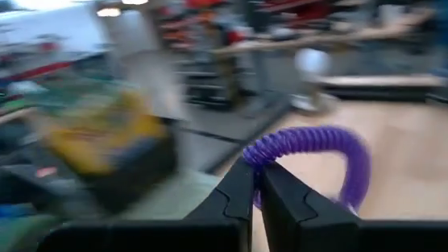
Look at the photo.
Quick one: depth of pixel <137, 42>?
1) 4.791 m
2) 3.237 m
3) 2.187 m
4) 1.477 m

1) 4.791 m

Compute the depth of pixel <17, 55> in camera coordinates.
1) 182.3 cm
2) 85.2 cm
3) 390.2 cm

3) 390.2 cm

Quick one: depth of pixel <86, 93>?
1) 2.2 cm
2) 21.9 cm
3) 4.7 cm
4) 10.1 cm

2) 21.9 cm

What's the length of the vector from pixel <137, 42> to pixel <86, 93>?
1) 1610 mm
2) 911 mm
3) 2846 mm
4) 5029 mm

4) 5029 mm

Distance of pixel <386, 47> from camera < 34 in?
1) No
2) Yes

1) No

